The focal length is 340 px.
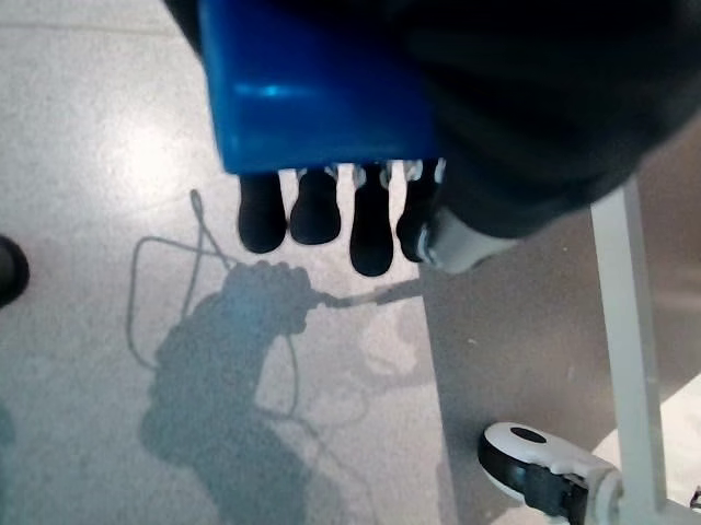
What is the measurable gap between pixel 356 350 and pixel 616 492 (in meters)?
0.300

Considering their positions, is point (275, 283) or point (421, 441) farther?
point (421, 441)

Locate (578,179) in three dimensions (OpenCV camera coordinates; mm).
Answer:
(39, -18, 61)

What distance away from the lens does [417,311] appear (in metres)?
0.486

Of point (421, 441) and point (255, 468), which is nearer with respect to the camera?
point (255, 468)

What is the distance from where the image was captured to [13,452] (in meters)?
0.292

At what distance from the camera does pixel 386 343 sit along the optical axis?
0.461 m

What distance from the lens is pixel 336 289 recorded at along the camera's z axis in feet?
1.404

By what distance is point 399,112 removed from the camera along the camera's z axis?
0.074 meters

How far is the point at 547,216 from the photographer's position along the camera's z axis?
0.071m

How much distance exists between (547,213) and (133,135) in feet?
1.254

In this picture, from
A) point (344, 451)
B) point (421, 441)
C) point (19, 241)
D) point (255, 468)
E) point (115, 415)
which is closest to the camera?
point (19, 241)

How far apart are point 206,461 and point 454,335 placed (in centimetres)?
35.6

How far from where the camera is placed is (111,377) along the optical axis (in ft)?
1.062

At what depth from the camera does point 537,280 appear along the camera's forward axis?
59.5cm

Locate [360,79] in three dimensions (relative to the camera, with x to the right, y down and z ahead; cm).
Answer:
(0.1, -4.0, 6.9)

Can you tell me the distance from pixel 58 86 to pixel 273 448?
1.352 feet

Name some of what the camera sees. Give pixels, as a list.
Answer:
- white bed leg (630, 328)
- caster (537, 466)
- blue handle (317, 98)
